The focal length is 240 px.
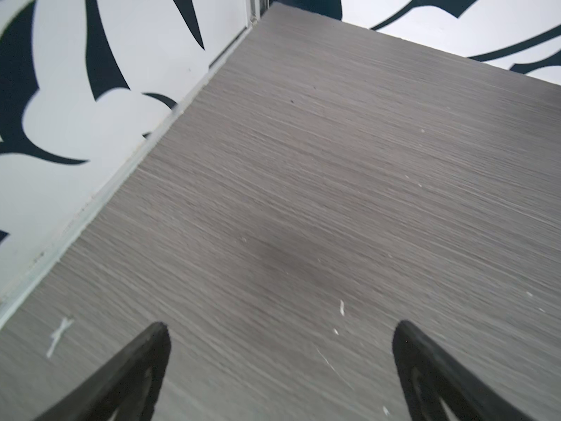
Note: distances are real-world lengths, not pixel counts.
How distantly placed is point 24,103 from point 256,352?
286 mm

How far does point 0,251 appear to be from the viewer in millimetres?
218

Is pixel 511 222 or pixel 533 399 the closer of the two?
pixel 533 399

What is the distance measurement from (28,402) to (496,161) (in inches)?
18.54

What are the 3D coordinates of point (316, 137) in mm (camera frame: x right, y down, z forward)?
(42, -81, 276)

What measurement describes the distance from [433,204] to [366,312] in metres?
0.129

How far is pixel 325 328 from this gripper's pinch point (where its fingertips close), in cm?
11.1

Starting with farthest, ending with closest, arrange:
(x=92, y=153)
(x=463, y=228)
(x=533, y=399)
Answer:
(x=92, y=153) > (x=463, y=228) > (x=533, y=399)

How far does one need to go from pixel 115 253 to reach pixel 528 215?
0.399 m

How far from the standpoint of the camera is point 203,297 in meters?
0.198

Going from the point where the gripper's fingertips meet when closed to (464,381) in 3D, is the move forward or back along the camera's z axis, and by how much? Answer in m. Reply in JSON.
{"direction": "back", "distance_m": 0.025}

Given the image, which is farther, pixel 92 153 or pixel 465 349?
pixel 92 153

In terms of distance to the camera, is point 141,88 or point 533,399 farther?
point 141,88

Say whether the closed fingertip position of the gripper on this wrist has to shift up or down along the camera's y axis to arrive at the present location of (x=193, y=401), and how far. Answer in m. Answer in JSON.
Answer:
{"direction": "down", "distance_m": 0.079}

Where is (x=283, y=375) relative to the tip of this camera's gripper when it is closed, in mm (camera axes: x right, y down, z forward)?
(5, 67, 82)

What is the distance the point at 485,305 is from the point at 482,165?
0.149m

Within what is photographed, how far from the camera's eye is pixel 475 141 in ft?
0.929

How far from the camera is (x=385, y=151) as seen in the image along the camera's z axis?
0.270 m

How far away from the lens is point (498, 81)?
1.082ft

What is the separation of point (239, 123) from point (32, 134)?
7.88 inches

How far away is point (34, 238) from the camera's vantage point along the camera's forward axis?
0.789 feet

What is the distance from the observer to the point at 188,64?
0.347 m

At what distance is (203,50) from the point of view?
1.184ft

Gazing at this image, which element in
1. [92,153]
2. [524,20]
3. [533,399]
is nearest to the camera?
[533,399]

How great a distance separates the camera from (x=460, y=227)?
234mm

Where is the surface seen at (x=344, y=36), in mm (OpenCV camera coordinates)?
(99, -253, 363)

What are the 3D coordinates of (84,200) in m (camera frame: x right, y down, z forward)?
(-0.240, -0.011, 0.279)
